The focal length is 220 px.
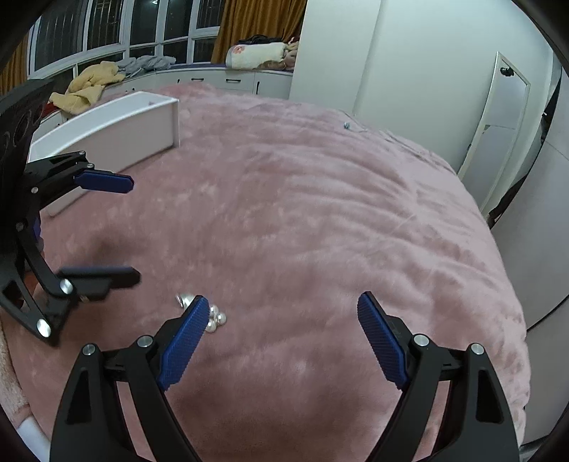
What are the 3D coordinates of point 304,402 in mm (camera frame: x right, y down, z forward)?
(15, 130, 135)

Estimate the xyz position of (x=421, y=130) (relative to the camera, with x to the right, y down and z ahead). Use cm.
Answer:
(83.6, -64.9, 102.3)

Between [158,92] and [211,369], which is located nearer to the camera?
[211,369]

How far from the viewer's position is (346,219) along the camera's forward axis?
282mm

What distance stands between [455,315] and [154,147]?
52.5cm

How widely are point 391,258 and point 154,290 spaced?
26.6 centimetres

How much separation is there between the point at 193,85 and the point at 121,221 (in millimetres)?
671

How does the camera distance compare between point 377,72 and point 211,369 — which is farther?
point 377,72

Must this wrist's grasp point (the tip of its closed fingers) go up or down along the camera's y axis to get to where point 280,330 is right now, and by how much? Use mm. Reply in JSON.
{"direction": "down", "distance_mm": 46}

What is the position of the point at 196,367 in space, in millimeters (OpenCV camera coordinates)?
(-76, 111, 151)

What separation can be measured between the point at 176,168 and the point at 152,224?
12.6 cm

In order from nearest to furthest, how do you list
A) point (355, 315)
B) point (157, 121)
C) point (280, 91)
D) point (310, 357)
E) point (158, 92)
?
point (310, 357) → point (355, 315) → point (157, 121) → point (158, 92) → point (280, 91)

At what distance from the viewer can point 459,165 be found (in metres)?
1.064

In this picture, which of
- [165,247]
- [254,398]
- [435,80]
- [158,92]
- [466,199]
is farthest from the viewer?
[435,80]

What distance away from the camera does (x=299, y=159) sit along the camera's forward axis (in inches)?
14.99

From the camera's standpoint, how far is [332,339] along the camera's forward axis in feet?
0.570

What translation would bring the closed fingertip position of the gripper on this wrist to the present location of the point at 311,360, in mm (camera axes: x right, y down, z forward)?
(21, 68, 32)

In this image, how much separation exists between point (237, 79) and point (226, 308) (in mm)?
1760

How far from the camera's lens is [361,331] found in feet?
0.583

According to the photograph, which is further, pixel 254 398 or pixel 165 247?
pixel 165 247

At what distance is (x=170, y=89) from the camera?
1.779 ft

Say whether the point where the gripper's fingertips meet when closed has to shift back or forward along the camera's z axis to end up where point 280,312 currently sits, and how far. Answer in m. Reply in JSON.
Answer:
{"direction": "forward", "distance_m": 0.062}

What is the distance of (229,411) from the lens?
0.127m

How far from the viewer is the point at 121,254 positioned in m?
0.203

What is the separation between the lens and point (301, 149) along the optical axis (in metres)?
0.410

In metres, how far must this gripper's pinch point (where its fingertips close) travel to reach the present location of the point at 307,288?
0.082

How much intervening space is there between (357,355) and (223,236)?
0.624 ft
